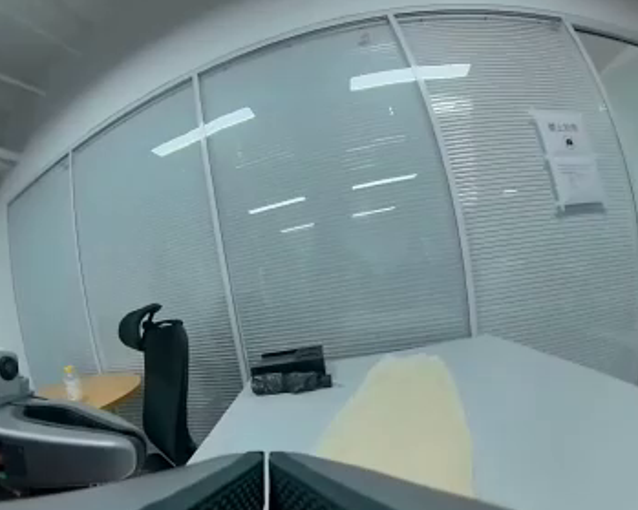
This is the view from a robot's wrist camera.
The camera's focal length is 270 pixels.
From the viewpoint of this photo, pixel <476, 390> is 60.1 cm away.
The nearer to the camera, of pixel <419, 364> and pixel <205, 434>, is pixel <419, 364>.
By my estimate, pixel <37, 320> is 146.4 cm from the camera.
Comparing how far pixel <46, 434> and pixel <441, 439> are from the camera, the nearer is pixel <46, 434>.
The range from the camera to pixel <397, 437> is 45.5 cm.
Between pixel <46, 434> and pixel <37, 320>, the distance is 250.6 cm.
